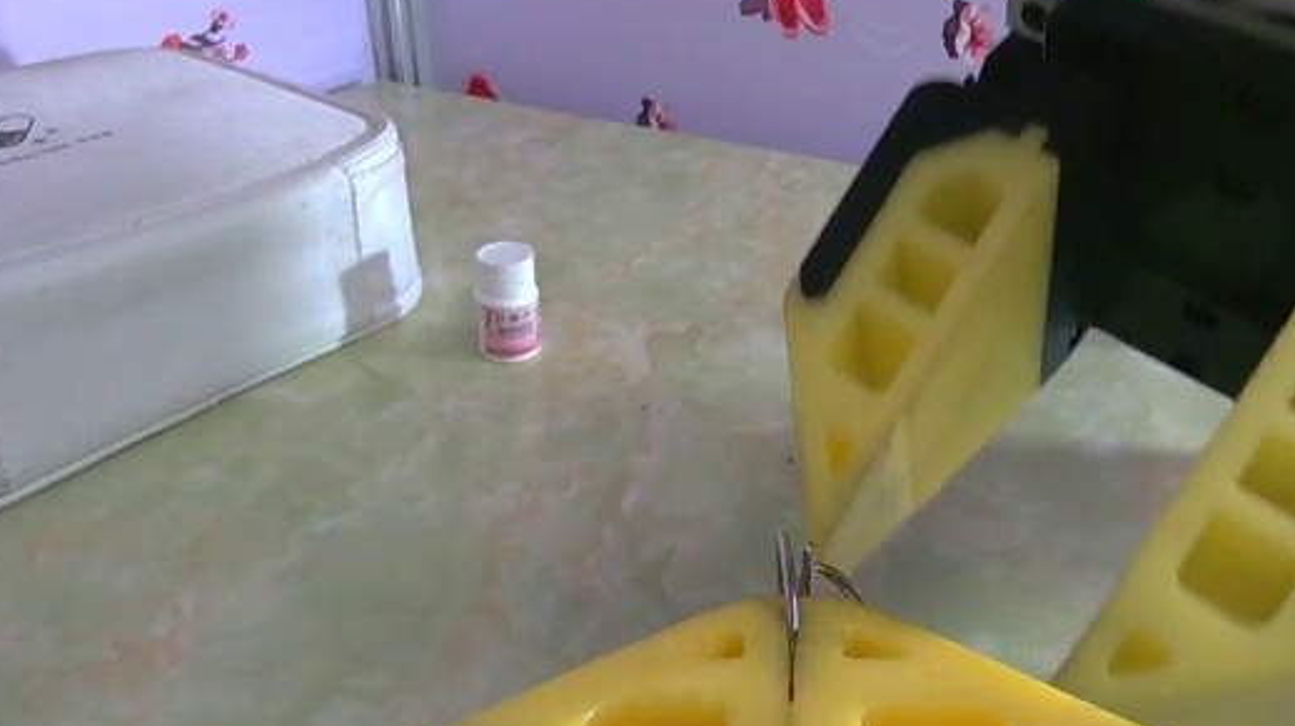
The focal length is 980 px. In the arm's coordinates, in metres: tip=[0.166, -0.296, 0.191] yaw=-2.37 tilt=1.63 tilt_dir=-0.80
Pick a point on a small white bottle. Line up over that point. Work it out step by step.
Small white bottle: pixel (507, 263)
Spot straight below the gripper: below the image
Gap right in the image ≈ -0.123 m
Gap up in the image ≈ 0.321 m
Image right, in the arm's axes = (cos(yaw), sin(yaw)) = (cos(-2.37), sin(-2.37)) = (-0.717, -0.697)
Image up, in the arm's axes = (-sin(yaw), cos(yaw)) = (0.697, -0.717)
Move = gap right × image right + gap up × image up = -0.123 × (-0.717, -0.697) + 0.321 × (0.697, -0.717) = (0.312, -0.144) m
New position = tip + move = (0.166, -0.296) + (0.312, -0.144) = (0.478, -0.440) m
Length of the move = √(0.312² + (-0.144)²) = 0.344 m
Lined up before moving (within 0.02 m)? 0.344 ≥ 0.02, so no
